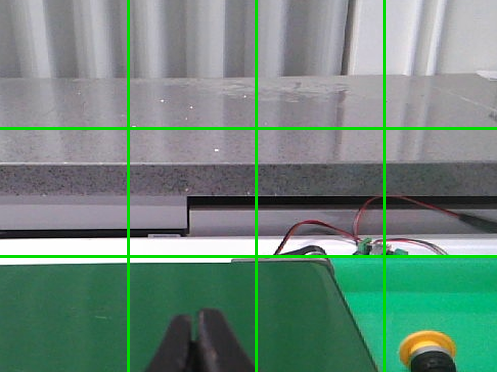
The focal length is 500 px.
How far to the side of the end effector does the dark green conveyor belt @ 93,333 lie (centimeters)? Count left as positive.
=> +6.6
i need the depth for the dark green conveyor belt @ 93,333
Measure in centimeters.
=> 31.8
